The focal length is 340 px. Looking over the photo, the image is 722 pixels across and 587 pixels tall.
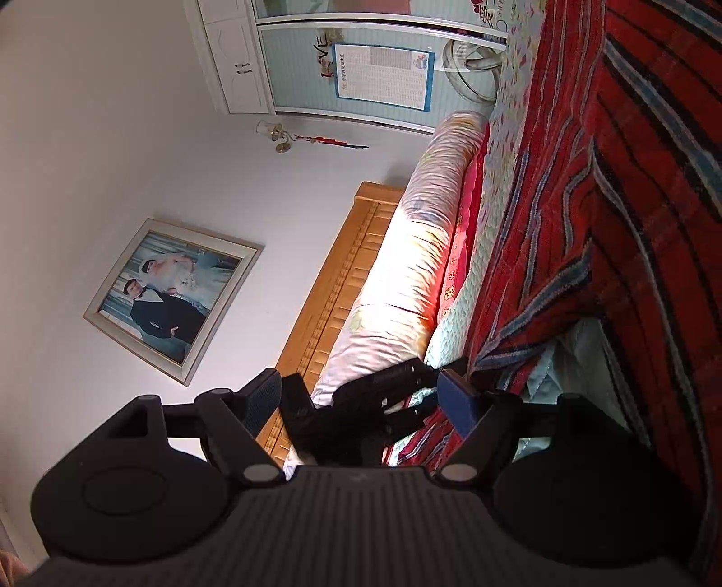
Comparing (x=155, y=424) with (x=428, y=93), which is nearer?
(x=155, y=424)

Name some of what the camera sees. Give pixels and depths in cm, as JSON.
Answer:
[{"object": "wooden headboard", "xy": [338, 293], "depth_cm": 124.7}]

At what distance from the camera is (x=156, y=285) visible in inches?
58.66

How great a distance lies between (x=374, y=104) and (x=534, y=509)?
210.4 cm

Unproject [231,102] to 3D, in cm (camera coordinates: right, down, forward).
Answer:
(-93.3, -140.7, 202.2)

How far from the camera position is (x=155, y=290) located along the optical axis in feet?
4.86

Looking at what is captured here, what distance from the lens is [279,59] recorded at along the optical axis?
5.569ft

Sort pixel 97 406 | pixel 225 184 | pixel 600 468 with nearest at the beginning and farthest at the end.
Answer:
1. pixel 600 468
2. pixel 97 406
3. pixel 225 184

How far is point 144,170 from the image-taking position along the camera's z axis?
1.66 meters

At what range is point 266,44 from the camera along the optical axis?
1.62 m

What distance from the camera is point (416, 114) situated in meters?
1.74

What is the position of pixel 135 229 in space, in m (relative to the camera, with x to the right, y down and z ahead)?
(-1.321, -0.400, 1.637)

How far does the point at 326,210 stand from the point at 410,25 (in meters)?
1.06

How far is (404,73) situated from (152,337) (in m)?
1.86

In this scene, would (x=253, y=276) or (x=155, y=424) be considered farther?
(x=253, y=276)

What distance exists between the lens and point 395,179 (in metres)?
1.70

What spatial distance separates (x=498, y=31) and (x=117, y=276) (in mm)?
2298

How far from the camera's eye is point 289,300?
1422 mm
